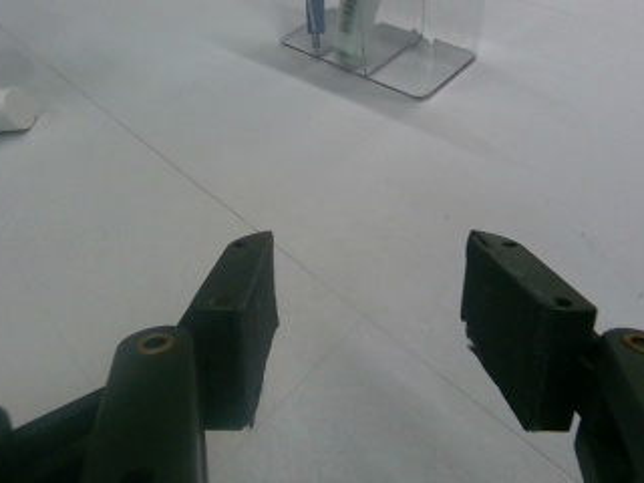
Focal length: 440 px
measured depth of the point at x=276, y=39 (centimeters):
31.5
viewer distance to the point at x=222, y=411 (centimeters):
7.7
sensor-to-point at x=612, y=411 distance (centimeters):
6.1
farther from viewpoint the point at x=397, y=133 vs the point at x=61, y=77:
point at x=61, y=77
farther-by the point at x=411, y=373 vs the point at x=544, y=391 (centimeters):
8.4
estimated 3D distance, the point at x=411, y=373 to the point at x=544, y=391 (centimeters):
8.7
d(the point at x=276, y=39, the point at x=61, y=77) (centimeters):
16.3
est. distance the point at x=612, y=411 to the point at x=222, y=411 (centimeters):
6.1
